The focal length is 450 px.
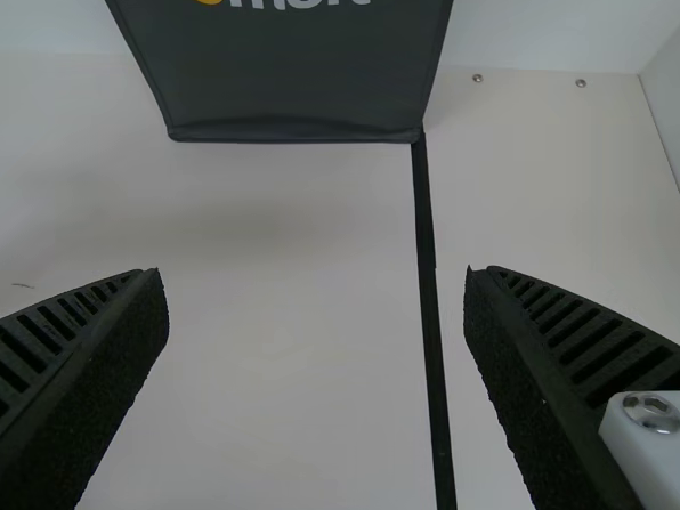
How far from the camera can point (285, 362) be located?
0.427m

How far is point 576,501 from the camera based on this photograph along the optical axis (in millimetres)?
63

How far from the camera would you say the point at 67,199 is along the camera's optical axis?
49.2cm

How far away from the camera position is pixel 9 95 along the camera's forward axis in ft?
1.797

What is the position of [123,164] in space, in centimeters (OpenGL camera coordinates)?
(-24.7, 10.3, -51.2)

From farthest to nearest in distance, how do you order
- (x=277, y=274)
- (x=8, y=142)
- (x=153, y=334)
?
(x=8, y=142) > (x=277, y=274) > (x=153, y=334)

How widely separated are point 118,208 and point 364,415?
34.0cm

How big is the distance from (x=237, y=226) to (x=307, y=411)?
205mm

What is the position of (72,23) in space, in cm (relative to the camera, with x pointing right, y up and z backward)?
(-32.4, 28.0, -54.0)

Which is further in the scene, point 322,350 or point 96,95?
point 96,95

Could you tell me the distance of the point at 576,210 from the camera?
508 mm

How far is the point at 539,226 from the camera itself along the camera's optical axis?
49.8cm

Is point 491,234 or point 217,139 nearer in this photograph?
point 491,234

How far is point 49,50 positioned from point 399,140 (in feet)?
1.530

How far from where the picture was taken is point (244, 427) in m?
0.402

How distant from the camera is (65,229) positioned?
1.564 feet

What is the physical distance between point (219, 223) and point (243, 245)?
1.53 inches

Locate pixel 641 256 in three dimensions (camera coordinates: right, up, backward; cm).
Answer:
(33.5, -0.1, -48.7)

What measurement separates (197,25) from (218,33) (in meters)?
0.018

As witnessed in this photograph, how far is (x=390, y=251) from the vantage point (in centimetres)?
47.8

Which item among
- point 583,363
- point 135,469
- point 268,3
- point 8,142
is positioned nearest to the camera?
point 583,363

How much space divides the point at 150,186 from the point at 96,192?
0.191 ft

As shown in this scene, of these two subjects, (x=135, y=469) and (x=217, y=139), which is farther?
(x=217, y=139)
